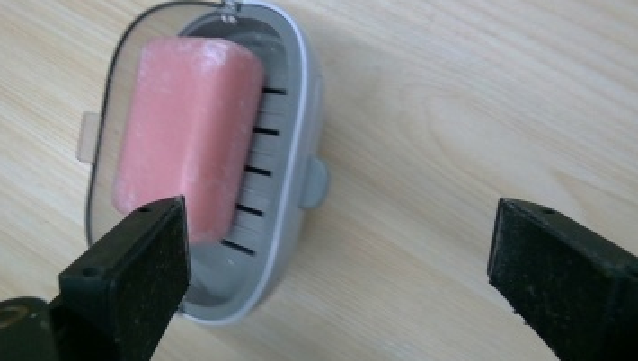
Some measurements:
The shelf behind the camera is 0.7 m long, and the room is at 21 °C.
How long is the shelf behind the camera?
The shelf behind the camera is 0.7 m long.

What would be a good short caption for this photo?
A pink bar of soap rests in a grey oval soap dish on a pale wooden surface.

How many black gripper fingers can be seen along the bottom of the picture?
Two

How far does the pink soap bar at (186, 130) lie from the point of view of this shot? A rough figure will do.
The depth is 15 cm.

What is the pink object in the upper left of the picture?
A bar of soap

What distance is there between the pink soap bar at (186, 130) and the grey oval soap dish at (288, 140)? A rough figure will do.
My estimate is 4 cm.

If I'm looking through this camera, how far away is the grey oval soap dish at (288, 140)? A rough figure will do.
It's 15 cm away.

